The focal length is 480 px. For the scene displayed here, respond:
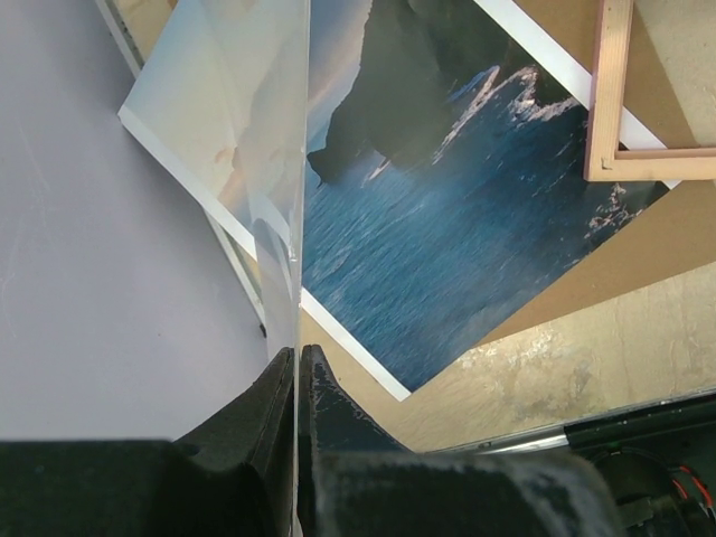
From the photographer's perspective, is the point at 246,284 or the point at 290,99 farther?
the point at 246,284

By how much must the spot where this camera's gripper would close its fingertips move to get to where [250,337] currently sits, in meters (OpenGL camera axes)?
(-0.101, -0.049, -0.372)

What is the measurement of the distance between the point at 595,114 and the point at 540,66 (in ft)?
0.180

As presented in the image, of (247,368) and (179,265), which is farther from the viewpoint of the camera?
(247,368)

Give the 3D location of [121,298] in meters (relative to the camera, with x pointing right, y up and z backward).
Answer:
(-0.198, -0.025, -0.388)

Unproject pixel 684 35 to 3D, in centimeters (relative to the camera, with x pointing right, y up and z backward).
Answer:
(21.8, 15.6, -33.5)

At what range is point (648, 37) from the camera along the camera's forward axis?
1.114 feet

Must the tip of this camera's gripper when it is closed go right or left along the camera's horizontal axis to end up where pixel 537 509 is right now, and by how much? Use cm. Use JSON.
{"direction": "right", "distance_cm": 2.9}

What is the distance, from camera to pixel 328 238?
43.8cm

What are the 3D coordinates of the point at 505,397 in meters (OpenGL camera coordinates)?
(0.131, -0.116, -0.439)

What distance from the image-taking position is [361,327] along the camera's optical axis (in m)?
0.454

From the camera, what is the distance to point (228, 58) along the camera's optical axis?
16.32 inches

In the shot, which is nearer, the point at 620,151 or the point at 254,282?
the point at 620,151

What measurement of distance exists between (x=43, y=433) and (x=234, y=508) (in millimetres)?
322

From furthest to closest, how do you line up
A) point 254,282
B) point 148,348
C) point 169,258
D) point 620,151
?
1. point 254,282
2. point 169,258
3. point 148,348
4. point 620,151

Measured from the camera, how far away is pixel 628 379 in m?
0.407

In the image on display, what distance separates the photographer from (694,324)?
38.3 centimetres

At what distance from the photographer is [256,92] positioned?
1.370ft

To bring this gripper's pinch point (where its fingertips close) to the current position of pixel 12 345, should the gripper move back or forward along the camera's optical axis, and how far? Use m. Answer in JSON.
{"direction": "forward", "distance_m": 0.150}

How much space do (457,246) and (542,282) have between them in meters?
0.074

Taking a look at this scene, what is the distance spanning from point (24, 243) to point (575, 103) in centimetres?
41.1

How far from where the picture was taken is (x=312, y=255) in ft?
1.466

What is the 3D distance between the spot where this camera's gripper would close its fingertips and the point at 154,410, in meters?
0.287

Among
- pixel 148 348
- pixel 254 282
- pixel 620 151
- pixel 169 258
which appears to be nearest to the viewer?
pixel 620 151

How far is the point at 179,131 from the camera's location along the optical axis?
17.57 inches

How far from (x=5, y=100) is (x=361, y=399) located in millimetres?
401

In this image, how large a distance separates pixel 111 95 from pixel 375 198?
0.282 m
